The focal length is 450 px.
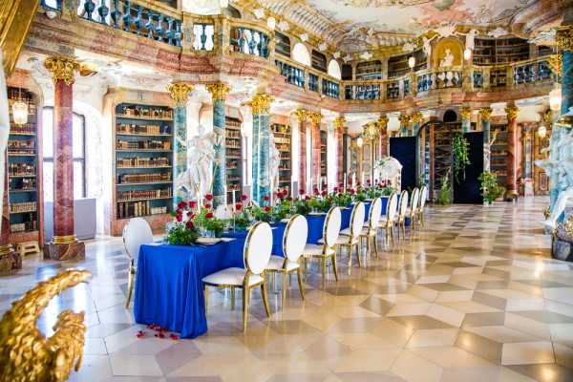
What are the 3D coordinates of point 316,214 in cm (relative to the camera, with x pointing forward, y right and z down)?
(707, 47, 37)

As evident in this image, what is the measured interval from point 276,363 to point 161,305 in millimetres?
1387

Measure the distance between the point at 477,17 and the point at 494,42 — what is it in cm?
208

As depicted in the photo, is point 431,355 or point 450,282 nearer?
point 431,355

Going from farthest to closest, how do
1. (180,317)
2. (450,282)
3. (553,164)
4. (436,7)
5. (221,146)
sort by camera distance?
(436,7), (221,146), (553,164), (450,282), (180,317)

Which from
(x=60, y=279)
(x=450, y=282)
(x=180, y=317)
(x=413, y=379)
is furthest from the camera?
(x=450, y=282)

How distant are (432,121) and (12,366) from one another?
17418 millimetres

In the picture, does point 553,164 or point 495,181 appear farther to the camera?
point 495,181

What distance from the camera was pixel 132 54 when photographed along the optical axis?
27.3ft

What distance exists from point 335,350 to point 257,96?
8.97 m

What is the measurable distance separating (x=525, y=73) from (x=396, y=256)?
37.1ft

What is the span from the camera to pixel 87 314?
4711mm

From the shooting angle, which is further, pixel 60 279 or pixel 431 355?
pixel 431 355

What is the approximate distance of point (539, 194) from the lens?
21.2m

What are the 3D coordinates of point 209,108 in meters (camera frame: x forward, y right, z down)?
(12.92, -2.19, -2.36)

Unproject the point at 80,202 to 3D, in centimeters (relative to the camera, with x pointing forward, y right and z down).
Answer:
(984, -447, 26)

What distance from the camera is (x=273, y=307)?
4.89m

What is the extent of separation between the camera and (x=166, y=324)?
14.0 ft

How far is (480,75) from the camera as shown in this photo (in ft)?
53.3

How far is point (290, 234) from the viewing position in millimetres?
4895

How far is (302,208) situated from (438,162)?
13701 millimetres

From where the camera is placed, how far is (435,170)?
19.2 m

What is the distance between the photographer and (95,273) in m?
6.62
